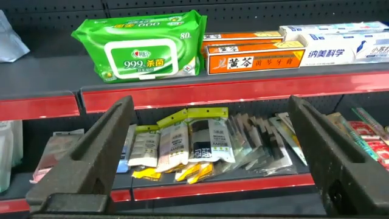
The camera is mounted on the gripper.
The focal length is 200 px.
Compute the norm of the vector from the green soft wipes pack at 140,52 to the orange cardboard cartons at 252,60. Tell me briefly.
Roughly 22.1 centimeters in a straight line.
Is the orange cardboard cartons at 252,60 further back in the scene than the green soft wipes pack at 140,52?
Yes.
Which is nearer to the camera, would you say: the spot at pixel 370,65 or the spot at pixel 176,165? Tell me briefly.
the spot at pixel 370,65
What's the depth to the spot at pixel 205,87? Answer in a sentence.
The spot at pixel 205,87 sits about 39.7 centimeters away.
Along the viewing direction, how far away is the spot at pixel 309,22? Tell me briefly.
Roughly 62.4 centimeters.
